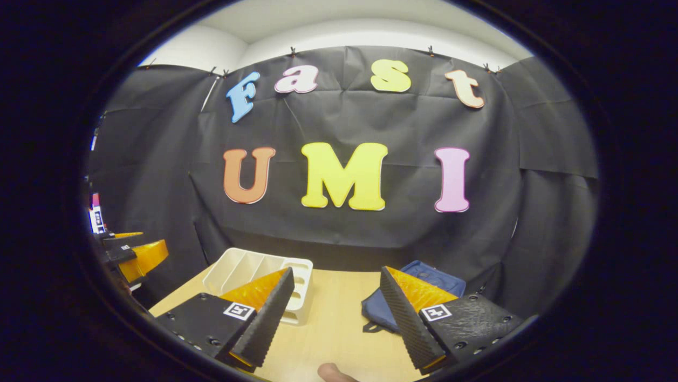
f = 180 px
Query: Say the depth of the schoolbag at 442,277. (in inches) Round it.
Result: 21in
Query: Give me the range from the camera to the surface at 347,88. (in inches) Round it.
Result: 30in
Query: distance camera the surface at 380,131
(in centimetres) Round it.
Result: 73cm
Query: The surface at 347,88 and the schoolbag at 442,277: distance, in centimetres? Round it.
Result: 107cm
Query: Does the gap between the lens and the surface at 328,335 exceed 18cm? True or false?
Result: true
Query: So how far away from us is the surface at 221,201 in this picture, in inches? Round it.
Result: 31in
